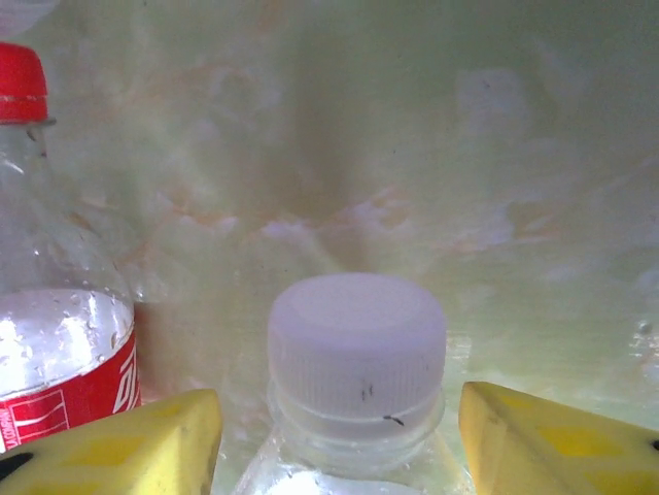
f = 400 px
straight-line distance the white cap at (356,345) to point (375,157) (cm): 4.7
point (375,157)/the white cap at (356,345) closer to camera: white cap at (356,345)
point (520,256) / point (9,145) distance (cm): 13.0
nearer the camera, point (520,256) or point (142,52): point (520,256)
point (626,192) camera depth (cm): 7.6
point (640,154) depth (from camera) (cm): 7.3
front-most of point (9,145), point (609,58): point (609,58)
